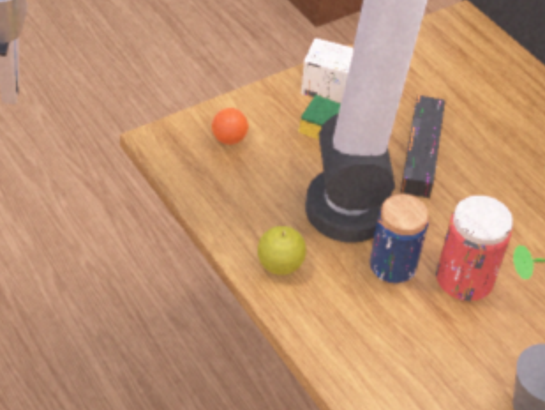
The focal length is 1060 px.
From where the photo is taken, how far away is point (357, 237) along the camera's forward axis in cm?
151.9

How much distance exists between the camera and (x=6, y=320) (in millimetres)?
2221

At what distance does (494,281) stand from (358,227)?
0.672 ft

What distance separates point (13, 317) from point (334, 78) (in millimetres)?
945

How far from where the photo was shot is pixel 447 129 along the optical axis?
170.1 cm

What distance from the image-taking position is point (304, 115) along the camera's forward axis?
1.651 meters

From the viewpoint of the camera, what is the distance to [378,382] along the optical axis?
1.376m

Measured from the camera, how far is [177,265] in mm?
2342

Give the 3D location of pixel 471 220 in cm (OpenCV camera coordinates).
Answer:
(26.3, 2.0, 139.0)

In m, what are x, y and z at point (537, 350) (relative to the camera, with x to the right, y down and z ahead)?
(0.334, 0.184, 1.327)

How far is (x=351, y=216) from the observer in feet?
4.982

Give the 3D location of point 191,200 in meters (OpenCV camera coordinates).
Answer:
(-0.120, -0.007, 1.568)

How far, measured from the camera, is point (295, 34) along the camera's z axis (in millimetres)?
2901

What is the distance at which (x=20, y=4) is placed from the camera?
1219 millimetres
